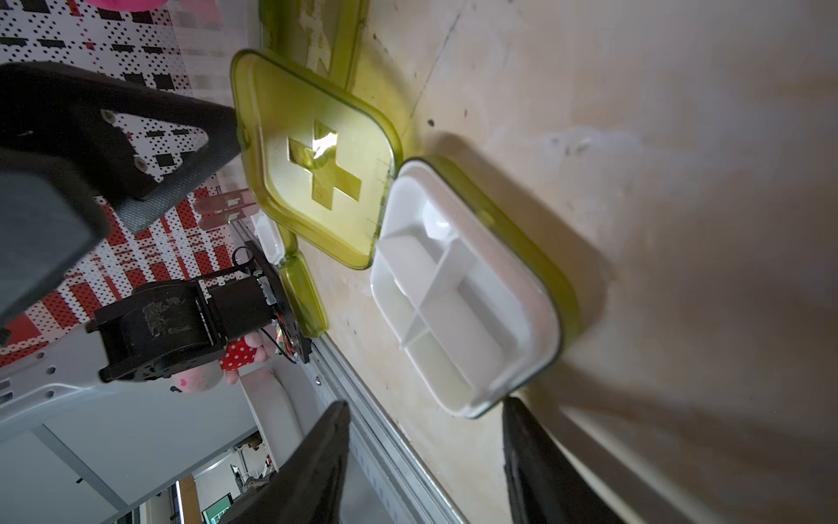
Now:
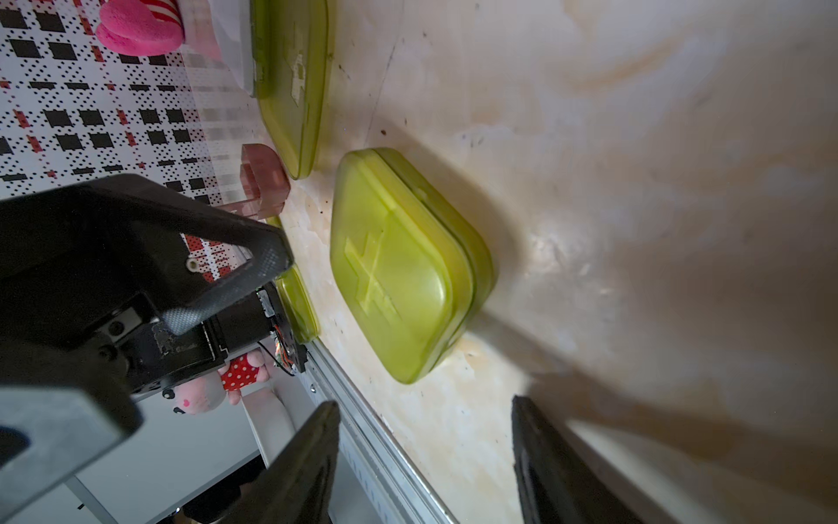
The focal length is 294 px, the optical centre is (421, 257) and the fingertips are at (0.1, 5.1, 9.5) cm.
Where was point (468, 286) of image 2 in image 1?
[555, 339]
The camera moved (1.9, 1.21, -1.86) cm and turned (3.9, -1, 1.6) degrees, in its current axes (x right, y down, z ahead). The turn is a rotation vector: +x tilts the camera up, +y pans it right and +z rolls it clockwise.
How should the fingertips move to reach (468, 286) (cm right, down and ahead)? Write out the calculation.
Match in image 1: (555, 339)
Lens distortion: small
Corrected for the turn = (555, 339) rotated by (-3.9, 1, -1.6) degrees = (567, 358)
Parallax in x = 567 - 468 = 99 px
Pixels from centre = 567 - 421 = 146 px
Depth = (focal length × move right - pixels from centre × move ahead) / parallax = (294 × 1.9 - 146 × (-1.86)) / 99 = (558.6 - (-271.56)) / 99 = 830.16 / 99 = 8.4 cm
Right of the camera = (x - centre x) × depth / focal length = (468 - 421) × 8.4 / 294 = 1.3 cm
Down from the camera = (y - centre y) × depth / focal length = (286 - 257) × 8.4 / 294 = 0.8 cm
From the fingertips = (right, down, depth) - fingertips = (1.3, 0.8, 8.4) - (0.1, 5.1, 9.5) = (1.2, -4.3, -1.1) cm
Would the fingertips close on that exact spot? no
